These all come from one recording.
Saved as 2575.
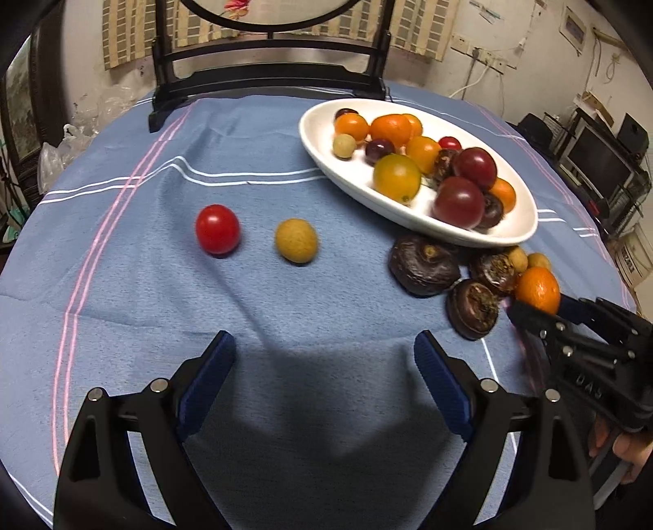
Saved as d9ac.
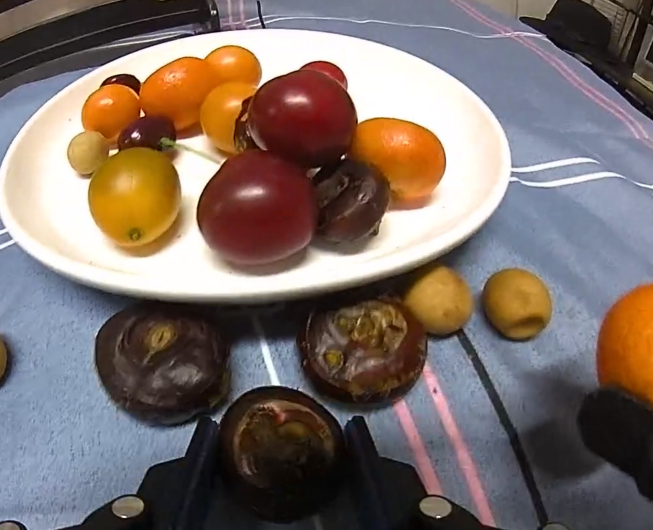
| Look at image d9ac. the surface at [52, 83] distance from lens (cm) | 30 |
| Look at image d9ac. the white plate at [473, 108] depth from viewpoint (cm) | 21 |
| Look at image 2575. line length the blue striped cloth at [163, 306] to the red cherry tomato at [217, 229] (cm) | 5 |
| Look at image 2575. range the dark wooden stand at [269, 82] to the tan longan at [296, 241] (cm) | 32 |
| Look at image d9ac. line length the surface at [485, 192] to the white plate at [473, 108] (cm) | 8 |
